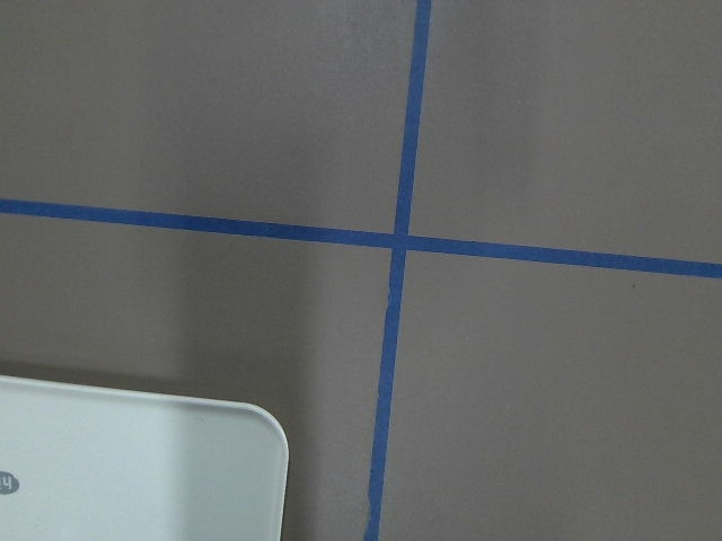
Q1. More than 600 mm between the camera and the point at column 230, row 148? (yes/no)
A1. No

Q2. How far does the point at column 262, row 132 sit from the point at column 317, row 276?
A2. About 107 mm

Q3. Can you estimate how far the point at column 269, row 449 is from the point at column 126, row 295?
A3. About 146 mm

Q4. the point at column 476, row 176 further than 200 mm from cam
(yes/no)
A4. Yes

